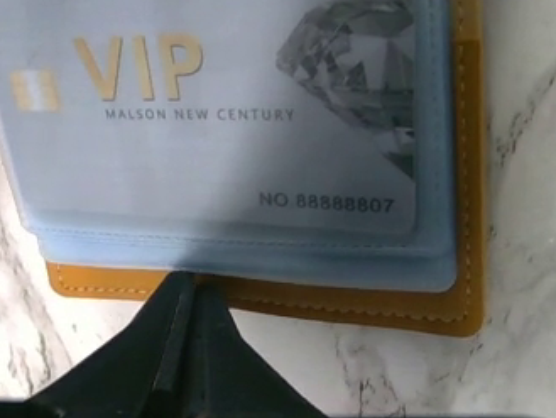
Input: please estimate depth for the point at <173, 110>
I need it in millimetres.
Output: Approximately 124 mm.
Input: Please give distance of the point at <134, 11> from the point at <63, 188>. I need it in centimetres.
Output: About 4.4 cm, straight-line.
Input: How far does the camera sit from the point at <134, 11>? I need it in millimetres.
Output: Looks like 117 mm.
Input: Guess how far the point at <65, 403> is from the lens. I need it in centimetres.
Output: Roughly 7.6 cm from the viewpoint.
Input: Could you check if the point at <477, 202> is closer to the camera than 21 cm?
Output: yes
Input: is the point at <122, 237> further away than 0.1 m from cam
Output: yes
